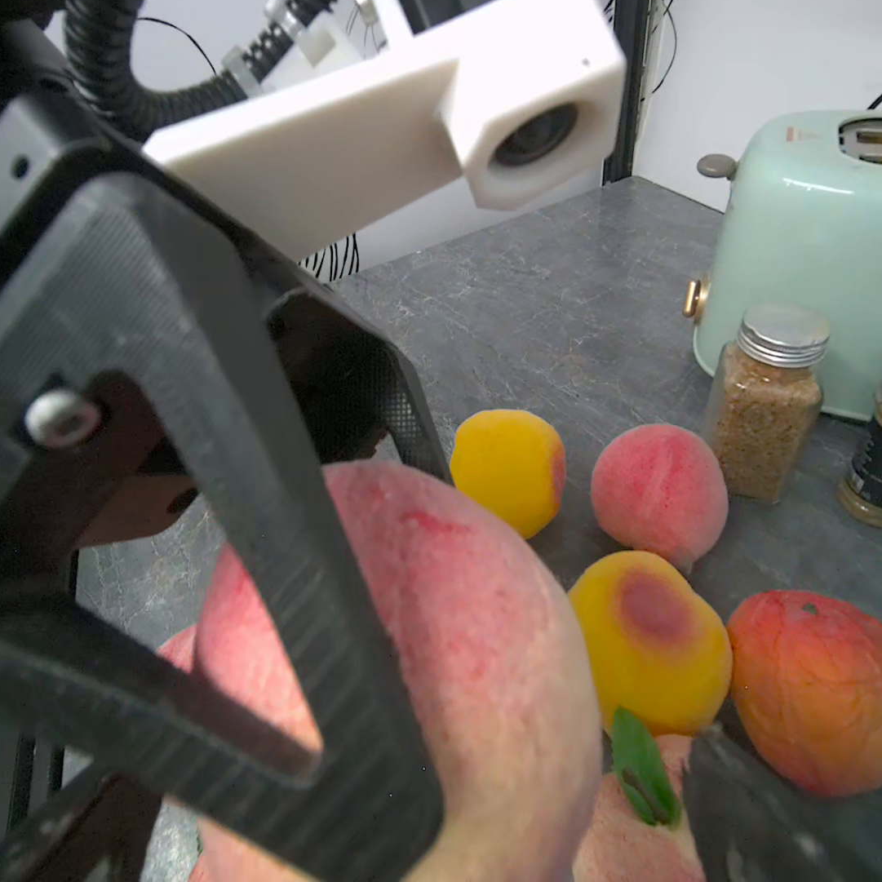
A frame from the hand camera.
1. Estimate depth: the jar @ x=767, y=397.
0.306 metres
